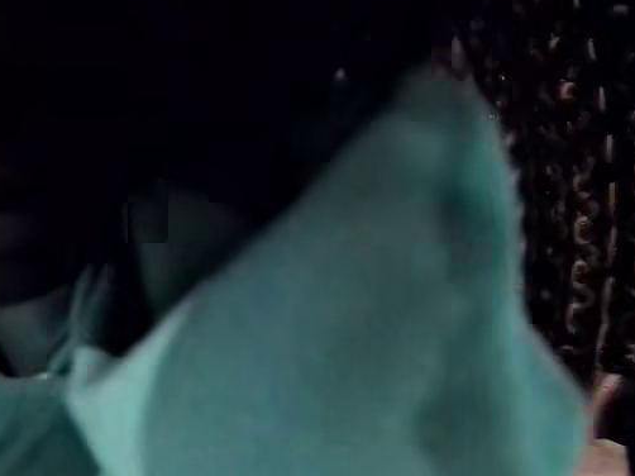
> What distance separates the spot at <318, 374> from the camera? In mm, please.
62 mm
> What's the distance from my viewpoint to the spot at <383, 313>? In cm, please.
6.5 cm
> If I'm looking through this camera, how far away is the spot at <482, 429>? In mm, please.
66 mm
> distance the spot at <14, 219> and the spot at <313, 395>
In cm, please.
5.8 cm
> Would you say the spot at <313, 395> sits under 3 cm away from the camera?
No
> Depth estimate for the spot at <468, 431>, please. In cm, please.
6.6 cm
